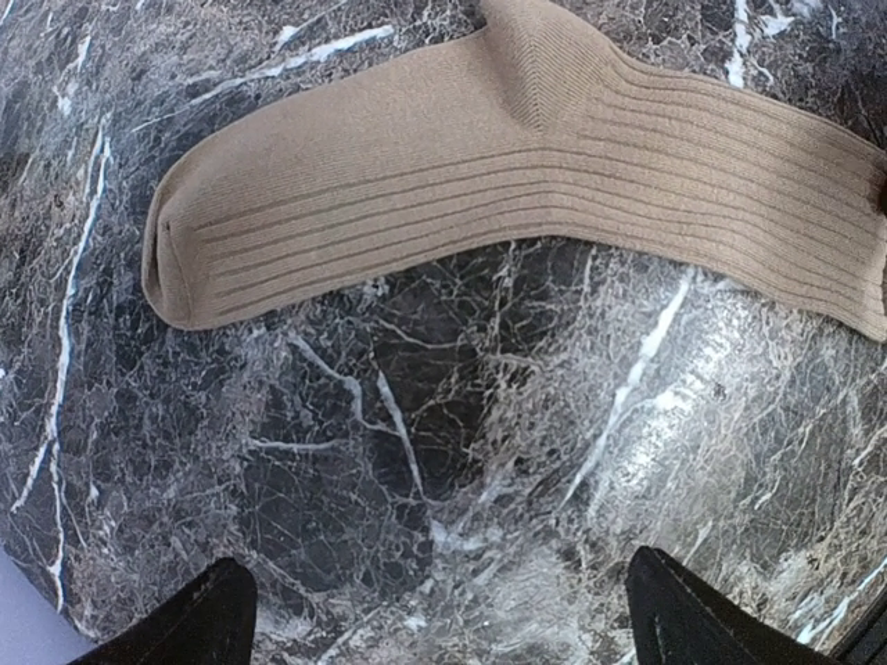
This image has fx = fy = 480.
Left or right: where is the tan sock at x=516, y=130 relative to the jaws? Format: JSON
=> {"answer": "right"}
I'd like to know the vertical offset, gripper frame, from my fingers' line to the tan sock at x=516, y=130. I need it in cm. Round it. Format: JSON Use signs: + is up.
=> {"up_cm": 9}
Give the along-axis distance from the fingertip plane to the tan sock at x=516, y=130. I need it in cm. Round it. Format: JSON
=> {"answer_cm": 9}
